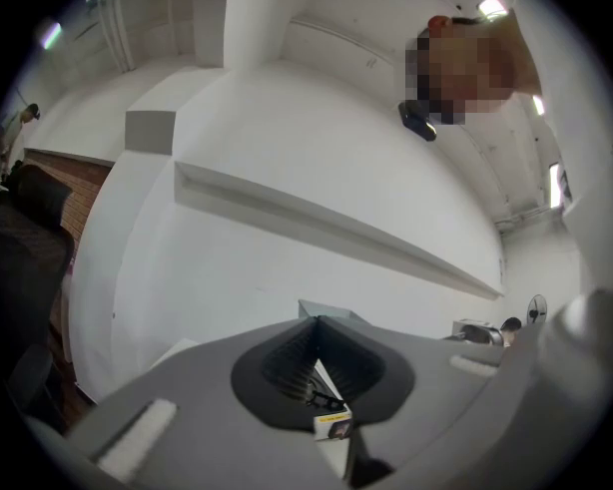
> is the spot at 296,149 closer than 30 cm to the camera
No
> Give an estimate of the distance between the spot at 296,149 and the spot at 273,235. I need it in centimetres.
About 46.3 cm
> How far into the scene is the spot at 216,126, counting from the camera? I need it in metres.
About 0.615 m
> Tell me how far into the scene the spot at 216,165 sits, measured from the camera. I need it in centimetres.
About 58.1 cm
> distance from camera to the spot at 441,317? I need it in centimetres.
About 101.0 cm
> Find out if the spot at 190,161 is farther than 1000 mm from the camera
No
